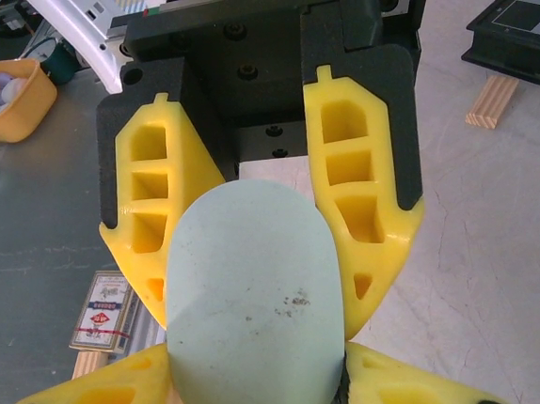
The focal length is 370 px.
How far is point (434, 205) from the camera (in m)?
0.36
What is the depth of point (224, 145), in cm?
13.8
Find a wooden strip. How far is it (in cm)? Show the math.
Position in the image: (490, 105)
Endpoints: (480, 95), (504, 107)
Span in the image = sqrt((504 - 480)**2 + (107 - 95)**2) = 27 px
True span ~ 2.8 cm
Distance = focal length * true span / span in the image = 370 * 2.8 / 27 = 38.4 cm
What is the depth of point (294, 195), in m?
0.09
